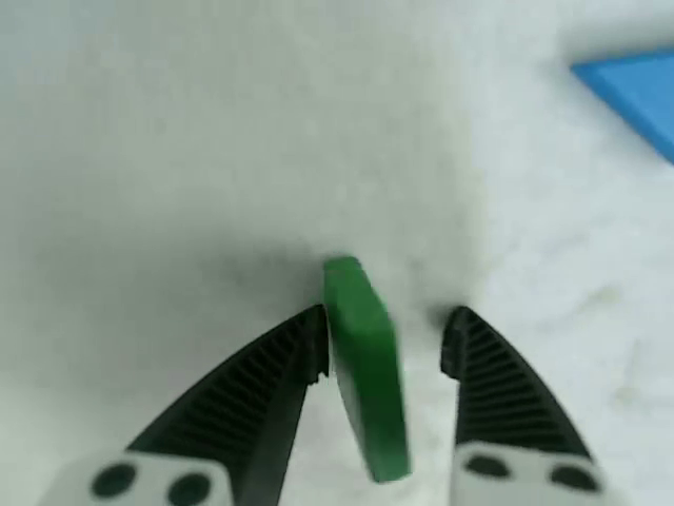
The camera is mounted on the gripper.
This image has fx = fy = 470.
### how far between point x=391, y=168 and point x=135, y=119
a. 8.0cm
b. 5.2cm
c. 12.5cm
b

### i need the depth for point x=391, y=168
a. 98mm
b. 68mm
a

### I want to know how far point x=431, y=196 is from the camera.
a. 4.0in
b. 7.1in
a

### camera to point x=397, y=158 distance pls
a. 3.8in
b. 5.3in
a

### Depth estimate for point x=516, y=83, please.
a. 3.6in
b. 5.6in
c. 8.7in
a

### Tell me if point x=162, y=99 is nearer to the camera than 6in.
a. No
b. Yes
b

